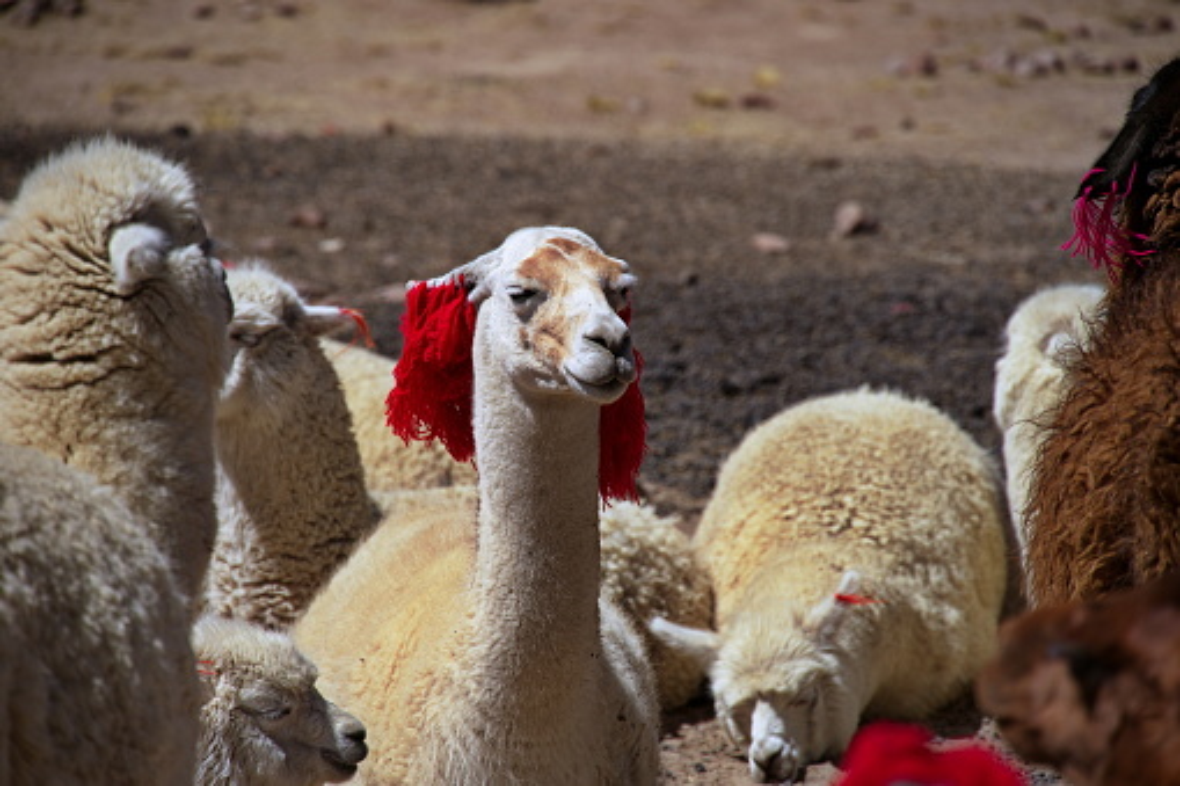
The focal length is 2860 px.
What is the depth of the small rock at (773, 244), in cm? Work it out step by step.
Edge pixels: (750, 242), (790, 244)
Actual span ≈ 32.1 cm
Span in pixels = √((790 - 750)² + (244 - 242)²) = 40 px
Depth = focal length · actual span / span in pixels = 2860 · 32.1 / 40 = 2295.2 cm
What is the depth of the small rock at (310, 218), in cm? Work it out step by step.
Edge pixels: (289, 219), (327, 222)
Actual span ≈ 31.3 cm
Span in pixels = √((327 - 289)² + (222 - 219)²) = 38 px
Depth = focal length · actual span / span in pixels = 2860 · 31.3 / 38 = 2355.7 cm
